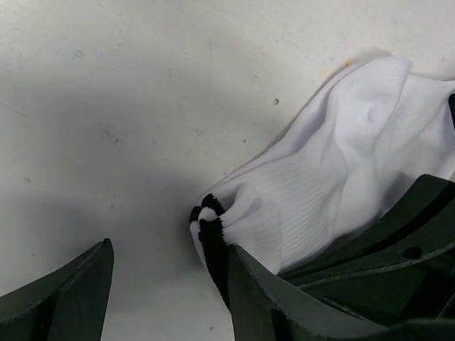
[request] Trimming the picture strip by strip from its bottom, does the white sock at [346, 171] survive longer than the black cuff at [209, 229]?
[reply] yes
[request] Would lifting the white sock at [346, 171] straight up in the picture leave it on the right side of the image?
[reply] yes
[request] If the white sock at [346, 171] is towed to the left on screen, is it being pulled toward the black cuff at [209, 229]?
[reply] yes
